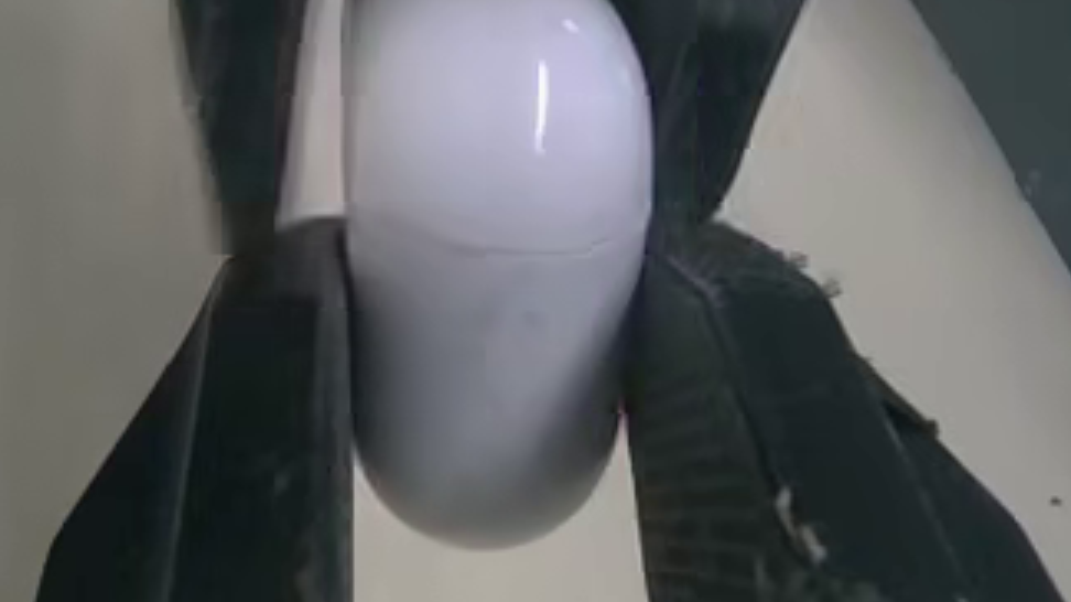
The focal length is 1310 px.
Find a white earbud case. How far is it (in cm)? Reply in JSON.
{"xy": [480, 216], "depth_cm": 7.5}
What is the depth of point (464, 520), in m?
0.084
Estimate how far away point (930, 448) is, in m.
0.067
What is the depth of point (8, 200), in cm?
18.6
